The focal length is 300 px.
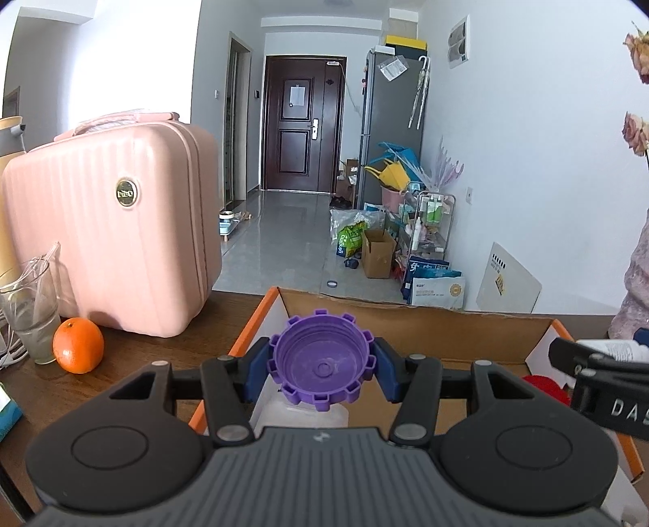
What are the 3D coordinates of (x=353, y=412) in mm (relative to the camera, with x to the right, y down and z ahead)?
(28, 129, 254)

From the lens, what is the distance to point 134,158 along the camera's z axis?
21.3 centimetres

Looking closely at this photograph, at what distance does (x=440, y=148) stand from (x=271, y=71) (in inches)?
121.81

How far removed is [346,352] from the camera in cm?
14.6

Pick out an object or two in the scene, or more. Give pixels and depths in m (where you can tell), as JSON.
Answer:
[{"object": "open cardboard box", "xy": [414, 324], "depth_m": 0.307}, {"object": "glass", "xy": [29, 316]}, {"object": "pink suitcase", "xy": [118, 251], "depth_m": 0.253}, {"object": "purple toothed bottle cap", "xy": [323, 361], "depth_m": 0.145}]

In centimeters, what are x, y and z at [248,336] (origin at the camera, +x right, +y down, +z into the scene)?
(-6.0, 5.3, 23.7)

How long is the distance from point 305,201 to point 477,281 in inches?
119.08

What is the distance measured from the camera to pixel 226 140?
3.13m

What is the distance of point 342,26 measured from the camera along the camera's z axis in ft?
10.46

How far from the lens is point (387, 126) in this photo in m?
2.52

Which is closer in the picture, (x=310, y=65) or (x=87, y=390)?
(x=87, y=390)

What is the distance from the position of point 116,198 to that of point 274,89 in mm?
4494

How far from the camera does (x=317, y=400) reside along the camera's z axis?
0.409 feet

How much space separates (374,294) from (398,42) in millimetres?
2394

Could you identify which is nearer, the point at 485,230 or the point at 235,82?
the point at 485,230

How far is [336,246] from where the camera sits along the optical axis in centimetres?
257.3

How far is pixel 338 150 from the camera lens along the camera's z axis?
166.38 inches

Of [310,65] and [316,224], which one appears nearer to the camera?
[316,224]
